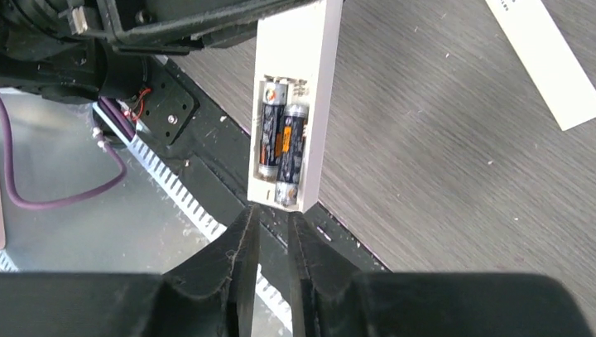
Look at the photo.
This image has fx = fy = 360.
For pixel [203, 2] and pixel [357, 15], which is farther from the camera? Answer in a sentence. I think pixel [357, 15].
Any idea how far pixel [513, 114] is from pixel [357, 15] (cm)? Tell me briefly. Roughly 15.6 cm.
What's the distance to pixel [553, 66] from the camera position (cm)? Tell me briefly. Roughly 27.6 cm from the viewpoint.
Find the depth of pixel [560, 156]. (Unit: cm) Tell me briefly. Roughly 28.1 cm.
